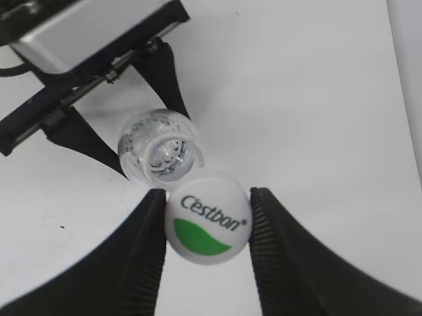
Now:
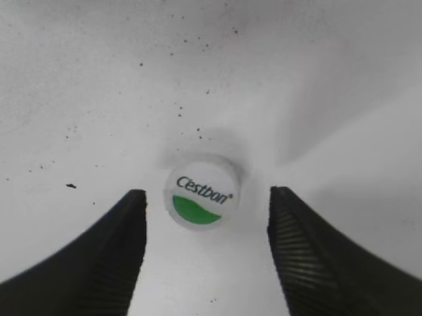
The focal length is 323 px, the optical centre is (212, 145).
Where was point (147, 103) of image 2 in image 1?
[104, 198]
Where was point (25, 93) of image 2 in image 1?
[50, 184]
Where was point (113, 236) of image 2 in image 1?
on the gripper
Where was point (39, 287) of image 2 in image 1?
on the gripper
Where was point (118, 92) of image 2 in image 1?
[93, 191]
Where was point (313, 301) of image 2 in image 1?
on the gripper
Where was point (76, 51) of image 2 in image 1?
[80, 171]
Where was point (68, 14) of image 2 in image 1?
[81, 157]
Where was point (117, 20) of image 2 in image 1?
[101, 163]
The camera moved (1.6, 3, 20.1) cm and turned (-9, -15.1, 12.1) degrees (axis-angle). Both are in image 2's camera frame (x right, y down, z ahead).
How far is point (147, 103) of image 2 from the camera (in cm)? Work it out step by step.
Match in image 1: (104, 198)
Lens distortion: small
Corrected for the turn = (104, 198) rotated by (9, 15.1, -12.1) degrees = (201, 157)
Disparity in x = 201 - 147 = 54 px
Pixels from centre = 201 - 212 = -11 px
Depth = (focal length * move right - pixels from centre * move ahead) / disparity = (323 * 1.6 - (-11) * 20.1) / 54 = (516.8 - (-221.1)) / 54 = 737.9 / 54 = 13.7 cm
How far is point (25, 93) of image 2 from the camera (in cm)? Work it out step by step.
Match in image 1: (50, 184)
Lens distortion: small
Corrected for the turn = (50, 184) rotated by (9, 15.1, -12.1) degrees = (152, 153)
Disparity in x = 152 - 25 = 127 px
Pixels from centre = 152 - 212 = -60 px
Depth = (focal length * move right - pixels from centre * move ahead) / disparity = (323 * 1.6 - (-60) * 20.1) / 127 = (516.8 - (-1206)) / 127 = 1722.8 / 127 = 13.6 cm
